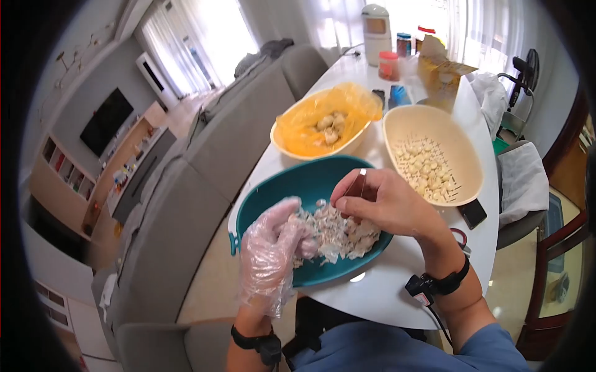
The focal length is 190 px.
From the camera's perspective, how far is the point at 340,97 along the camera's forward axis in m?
0.41

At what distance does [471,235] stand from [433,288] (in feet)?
0.71

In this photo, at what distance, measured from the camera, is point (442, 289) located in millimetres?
223

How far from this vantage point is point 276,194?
43.1cm

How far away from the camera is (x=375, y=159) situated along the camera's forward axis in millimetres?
513

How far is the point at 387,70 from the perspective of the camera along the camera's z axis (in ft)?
2.25

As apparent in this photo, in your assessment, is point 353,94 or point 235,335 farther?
point 353,94

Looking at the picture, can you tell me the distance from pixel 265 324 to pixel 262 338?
2.7 cm

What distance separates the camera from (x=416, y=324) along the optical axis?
0.28m

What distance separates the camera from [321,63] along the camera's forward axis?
3.610 ft

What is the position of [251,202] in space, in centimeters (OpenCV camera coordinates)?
(-13.0, 3.0, 41.4)

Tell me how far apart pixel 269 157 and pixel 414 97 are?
516 mm

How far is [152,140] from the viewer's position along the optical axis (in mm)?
1691

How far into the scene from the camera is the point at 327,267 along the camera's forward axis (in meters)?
0.38

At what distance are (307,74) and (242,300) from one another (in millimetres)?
1169

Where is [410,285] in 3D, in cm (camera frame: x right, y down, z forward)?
(16.3, 15.7, 25.0)

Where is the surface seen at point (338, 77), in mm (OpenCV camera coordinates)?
(138, -529, 789)

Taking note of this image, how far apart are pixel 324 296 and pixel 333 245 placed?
115 millimetres

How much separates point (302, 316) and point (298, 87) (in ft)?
3.67
